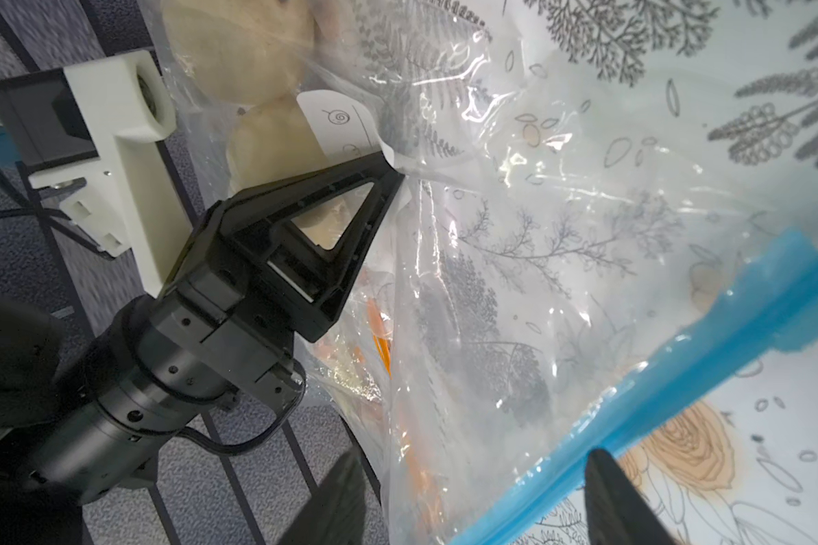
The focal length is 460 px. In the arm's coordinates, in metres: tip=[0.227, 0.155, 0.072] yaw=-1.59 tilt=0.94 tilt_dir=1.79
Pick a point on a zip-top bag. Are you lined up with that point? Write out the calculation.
Zip-top bag: at (551, 297)
Where the gripper would land if lowered straight down: (665, 317)
Gap right in the picture ≈ -0.039 m
Gap up in the picture ≈ -0.027 m (measured parallel to the ground, though from here the point appears above the landing spot)
Picture right, in the arm's axes = (cos(yaw), sin(yaw)) = (cos(-1.59), sin(-1.59)) = (-0.019, -1.000)
Picture up, in the arm's axes = (-sin(yaw), cos(yaw)) = (1.000, -0.019)
Move = gap right × picture right + gap up × picture up = -0.039 × (-0.019, -1.000) + (-0.027) × (1.000, -0.019) = (-0.026, 0.040) m
Goal = tip + move = (0.227, 0.155) + (-0.026, 0.040) = (0.201, 0.195) m
Distance to move = √((-0.026)² + 0.040²) = 0.048 m
Lined up (within 0.02 m)? 0.048 ≥ 0.02, so no
